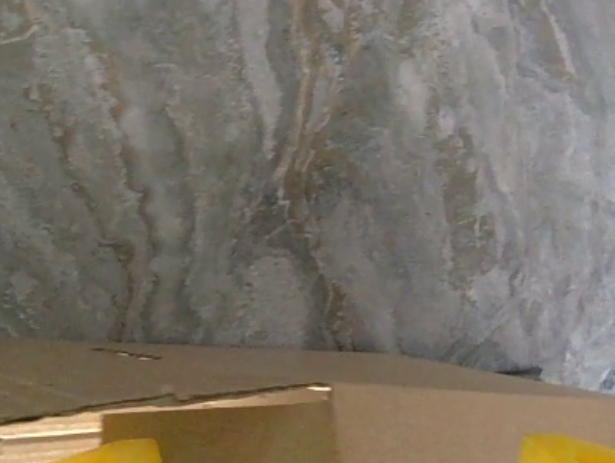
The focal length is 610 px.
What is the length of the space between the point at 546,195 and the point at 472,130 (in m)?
0.11

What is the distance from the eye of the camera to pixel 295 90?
23.0 cm

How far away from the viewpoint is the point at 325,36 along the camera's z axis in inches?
8.97

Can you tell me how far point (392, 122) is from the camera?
0.886 ft

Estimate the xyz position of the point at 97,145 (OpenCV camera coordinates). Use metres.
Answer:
(-0.066, -0.027, 0.192)

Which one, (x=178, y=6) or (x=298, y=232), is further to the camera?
(x=298, y=232)

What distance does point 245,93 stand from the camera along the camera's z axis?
217 mm

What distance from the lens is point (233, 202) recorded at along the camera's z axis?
23.4 cm

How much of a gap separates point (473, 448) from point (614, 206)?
0.39 m

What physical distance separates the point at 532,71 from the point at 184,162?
20.4cm

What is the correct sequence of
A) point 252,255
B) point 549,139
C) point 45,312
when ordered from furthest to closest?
point 549,139, point 252,255, point 45,312

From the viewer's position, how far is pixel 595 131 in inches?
15.46

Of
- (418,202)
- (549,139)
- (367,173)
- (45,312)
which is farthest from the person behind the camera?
(549,139)

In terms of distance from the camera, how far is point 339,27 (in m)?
0.23

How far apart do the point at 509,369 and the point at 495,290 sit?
10.6 cm

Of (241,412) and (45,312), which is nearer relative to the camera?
(241,412)

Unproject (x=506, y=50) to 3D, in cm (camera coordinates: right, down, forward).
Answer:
(9.9, -9.0, 29.8)

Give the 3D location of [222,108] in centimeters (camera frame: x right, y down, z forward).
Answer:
(-3.0, -4.3, 21.4)

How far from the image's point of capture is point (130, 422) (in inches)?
3.78

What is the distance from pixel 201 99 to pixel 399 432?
13.3 centimetres

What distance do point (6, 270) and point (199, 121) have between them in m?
0.08

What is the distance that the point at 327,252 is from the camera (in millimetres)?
280

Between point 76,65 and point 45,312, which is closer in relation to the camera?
point 76,65
